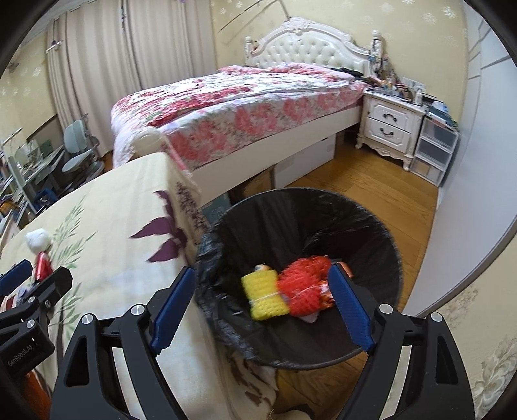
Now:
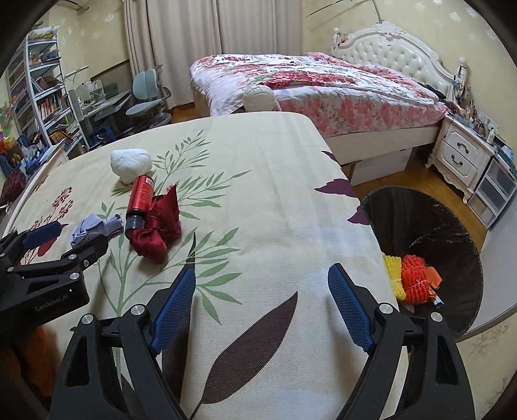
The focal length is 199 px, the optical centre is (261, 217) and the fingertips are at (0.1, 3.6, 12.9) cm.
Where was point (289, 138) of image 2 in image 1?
[133, 187]
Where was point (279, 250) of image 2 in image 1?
[98, 295]
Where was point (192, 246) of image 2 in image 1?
[63, 299]
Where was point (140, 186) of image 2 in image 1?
[40, 261]
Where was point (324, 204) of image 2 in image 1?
[132, 249]
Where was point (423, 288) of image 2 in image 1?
[307, 298]
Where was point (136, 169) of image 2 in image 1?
[41, 246]
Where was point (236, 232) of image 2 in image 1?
[80, 285]
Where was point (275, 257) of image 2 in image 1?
[95, 300]
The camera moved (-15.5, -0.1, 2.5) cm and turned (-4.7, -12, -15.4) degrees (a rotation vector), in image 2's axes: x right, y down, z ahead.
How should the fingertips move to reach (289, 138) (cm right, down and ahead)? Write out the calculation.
Same point in image 1: (133, 187)
Lens distortion: too large to triangulate
Depth ~ 26.0 cm
Right of the camera ~ 3.9 cm
Down from the camera ~ -11.0 cm
From the fingertips = (right, down, depth) - fingertips = (3.9, -11.0, 26.0) - (0.1, 3.6, 12.9) = (3.8, -14.6, 13.1) cm
Is that point where the fingertips would close? no
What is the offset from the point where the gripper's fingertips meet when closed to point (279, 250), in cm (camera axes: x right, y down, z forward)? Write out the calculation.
Same point in image 1: (98, 295)
Lens distortion: too large to triangulate
Depth ~ 14.5 cm
Right of the camera = (x - centre x) * depth / focal length = (279 - 261) * 14.5 / 199 = 1.3 cm
Down from the camera = (y - centre y) * depth / focal length = (250 - 217) * 14.5 / 199 = 2.4 cm
From the fingertips = (right, down, depth) - fingertips = (1.3, 2.4, 14.5) - (0.1, 3.6, 12.9) = (1.2, -1.2, 1.6) cm
Is that point where the fingertips would close? no
